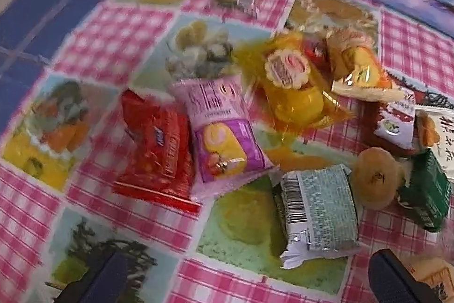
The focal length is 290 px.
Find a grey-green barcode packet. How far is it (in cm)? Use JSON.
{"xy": [315, 201], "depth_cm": 19.5}
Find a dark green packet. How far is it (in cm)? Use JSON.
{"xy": [424, 197], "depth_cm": 17.2}
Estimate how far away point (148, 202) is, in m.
0.22
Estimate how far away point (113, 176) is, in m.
0.23
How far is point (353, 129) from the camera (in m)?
0.25
